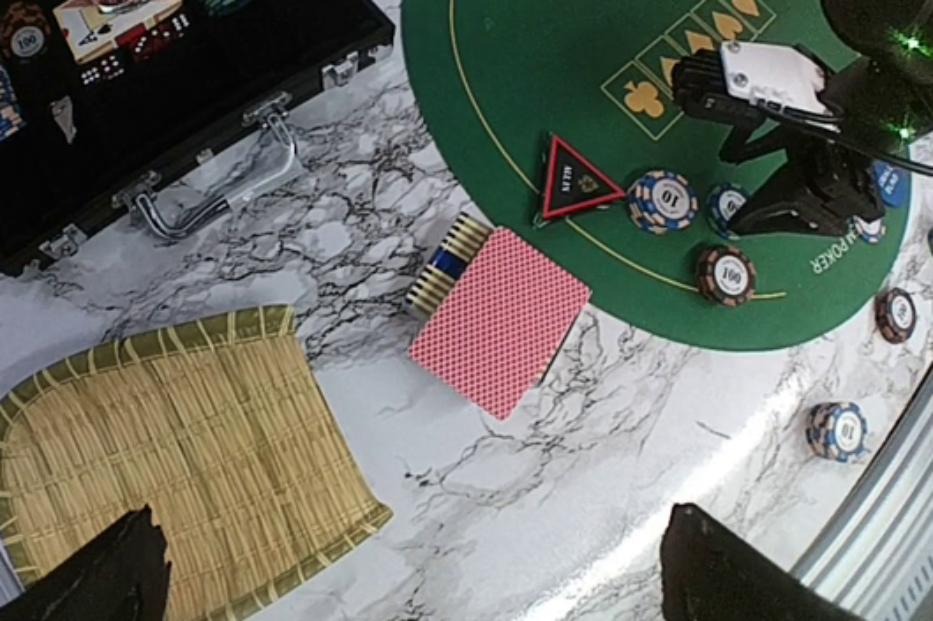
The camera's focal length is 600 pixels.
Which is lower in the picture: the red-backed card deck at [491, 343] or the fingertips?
The fingertips are lower in the picture.
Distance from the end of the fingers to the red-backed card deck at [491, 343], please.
The red-backed card deck at [491, 343] is 21.9 cm away.
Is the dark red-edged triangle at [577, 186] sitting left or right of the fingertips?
It's right for the dark red-edged triangle at [577, 186].
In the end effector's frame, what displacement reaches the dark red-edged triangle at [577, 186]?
In the end effector's own frame, reaching the dark red-edged triangle at [577, 186] takes a move of 10.7 cm right, 3.4 cm down and 28.5 cm forward.
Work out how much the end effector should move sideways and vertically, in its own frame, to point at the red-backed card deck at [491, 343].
The in-plane displacement from the gripper axis to the red-backed card deck at [491, 343] amounts to 4.3 cm right and 9.0 cm down.
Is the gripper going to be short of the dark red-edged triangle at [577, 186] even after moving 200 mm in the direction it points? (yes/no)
yes
